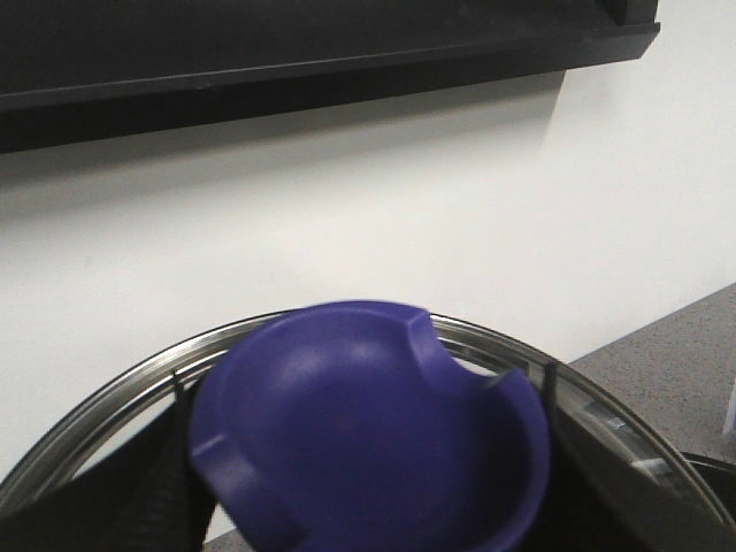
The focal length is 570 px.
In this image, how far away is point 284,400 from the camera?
10.8 centimetres

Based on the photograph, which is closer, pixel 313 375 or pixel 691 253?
pixel 313 375

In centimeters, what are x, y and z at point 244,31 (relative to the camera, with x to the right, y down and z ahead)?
(-5.8, -10.3, 26.5)

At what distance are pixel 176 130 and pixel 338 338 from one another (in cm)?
23.2

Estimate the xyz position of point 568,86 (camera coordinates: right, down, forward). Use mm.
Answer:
(159, -132, 453)

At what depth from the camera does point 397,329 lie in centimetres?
11.9

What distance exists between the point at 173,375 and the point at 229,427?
0.08 metres

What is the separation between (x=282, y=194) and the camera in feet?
1.17

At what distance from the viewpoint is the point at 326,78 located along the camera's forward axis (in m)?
0.28

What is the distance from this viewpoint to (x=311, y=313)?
119 mm

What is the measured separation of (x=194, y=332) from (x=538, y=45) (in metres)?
0.27

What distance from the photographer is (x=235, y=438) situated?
91mm

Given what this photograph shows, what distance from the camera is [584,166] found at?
0.49 metres

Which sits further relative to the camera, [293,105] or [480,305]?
[480,305]

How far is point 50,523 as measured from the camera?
2.52 inches

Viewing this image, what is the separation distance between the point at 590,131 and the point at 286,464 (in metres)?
0.45

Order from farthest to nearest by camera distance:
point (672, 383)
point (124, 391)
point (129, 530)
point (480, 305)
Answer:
point (672, 383)
point (480, 305)
point (124, 391)
point (129, 530)
